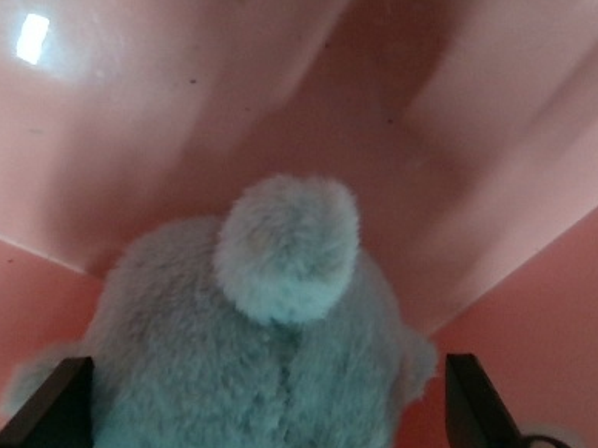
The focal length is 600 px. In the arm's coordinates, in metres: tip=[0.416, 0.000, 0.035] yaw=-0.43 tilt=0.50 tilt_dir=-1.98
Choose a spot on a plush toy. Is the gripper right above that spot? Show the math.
Plush toy: at (261, 365)
Where the gripper would land: (271, 365)
Error right in the image: about -0.001 m
Error up in the image: about 0.024 m
Image right, in the arm's axes = (cos(yaw), sin(yaw)) = (cos(-0.43), sin(-0.43)) = (0.909, -0.417)
Image up, in the arm's axes = (-sin(yaw), cos(yaw)) = (0.417, 0.909)
Move = error right * image right + error up * image up = -0.001 * (0.909, -0.417) + 0.024 * (0.417, 0.909) = (0.009, 0.022) m
Goal = tip + move = (0.416, 0.000) + (0.009, 0.022) = (0.425, 0.022) m
Distance to move = sqrt(0.009^2 + 0.022^2) = 0.024 m
Lined up (within 0.02 m)? 0.024 >= 0.02, so no
